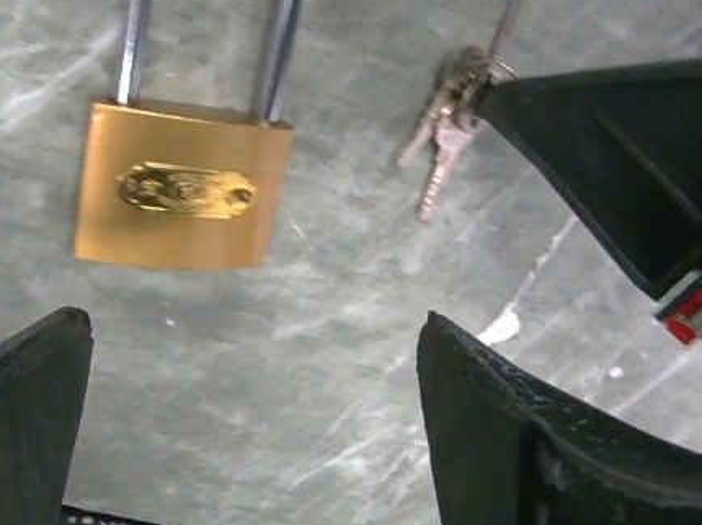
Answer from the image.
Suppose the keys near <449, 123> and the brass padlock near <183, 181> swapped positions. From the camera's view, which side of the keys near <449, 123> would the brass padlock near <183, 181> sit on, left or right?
Right
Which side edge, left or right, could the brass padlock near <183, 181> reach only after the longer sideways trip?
Right
